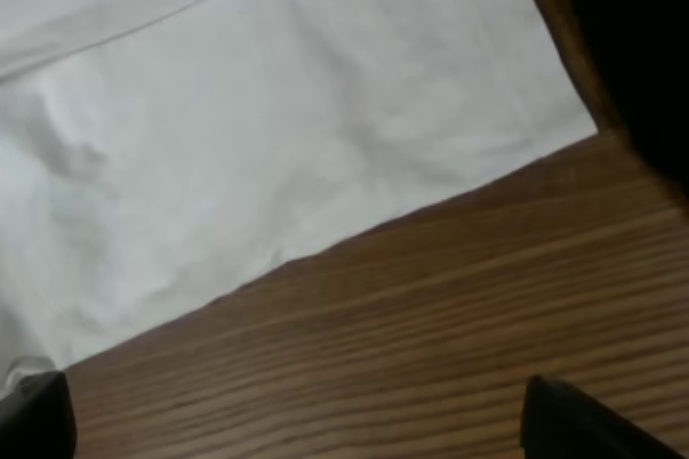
- If we only count the gripper's forward direction, how far is the white cloth at (324, 82) from the fingertips?
A: 20.3cm
B: 4.4cm
C: 2.0cm
D: 9.4cm
- A
- Does the hand's line of travel pass the white cloth at (324, 82) at a distance of 2cm or less?
A: Yes
B: No
- A
